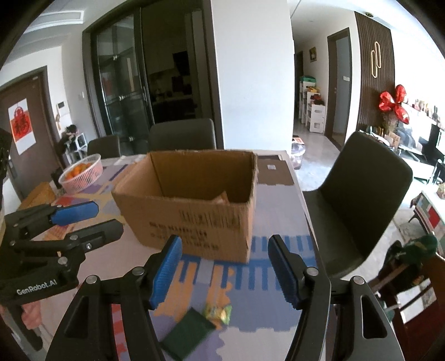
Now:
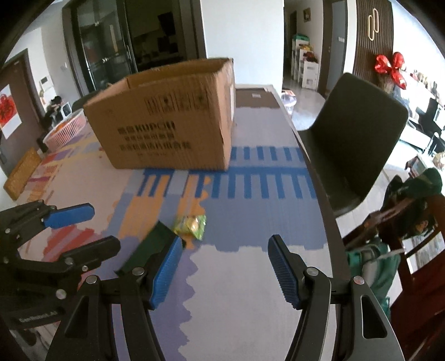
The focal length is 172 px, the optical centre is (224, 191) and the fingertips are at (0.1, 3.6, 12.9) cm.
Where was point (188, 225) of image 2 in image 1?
[218, 314]
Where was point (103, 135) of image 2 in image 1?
[131, 219]
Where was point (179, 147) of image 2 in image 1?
[208, 247]
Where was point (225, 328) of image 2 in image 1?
out of view
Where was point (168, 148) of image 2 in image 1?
[197, 245]
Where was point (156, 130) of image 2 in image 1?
[188, 233]
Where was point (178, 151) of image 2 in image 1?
[207, 249]
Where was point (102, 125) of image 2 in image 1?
[131, 213]
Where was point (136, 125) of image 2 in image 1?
[169, 225]
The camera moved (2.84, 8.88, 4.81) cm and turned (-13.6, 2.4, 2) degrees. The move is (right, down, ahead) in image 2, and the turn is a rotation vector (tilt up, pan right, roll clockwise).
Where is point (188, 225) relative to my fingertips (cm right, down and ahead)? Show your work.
In image 1: (218, 314)
Lens distortion: too large to triangulate
Depth ≈ 19.2 cm
Right of the camera ≈ -4.2 cm
Down from the camera ≈ 3.9 cm
From the fingertips = (right, down, depth) - fingertips = (-4.2, 3.9, 19.2) - (0.1, 3.6, 12.9) = (-4.3, 0.3, 6.3) cm
Is that point where the fingertips would close? no
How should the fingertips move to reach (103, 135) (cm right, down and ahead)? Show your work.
In image 1: (131, 219)
Lens distortion: too large to triangulate
Depth ≈ 22.4 cm
Right of the camera ≈ -20.3 cm
Down from the camera ≈ -9.4 cm
From the fingertips = (right, down, depth) - fingertips = (-20.3, -9.4, 22.4) - (0.1, 3.6, 12.9) = (-20.4, -13.0, 9.5) cm
Is that point where the fingertips would close? no
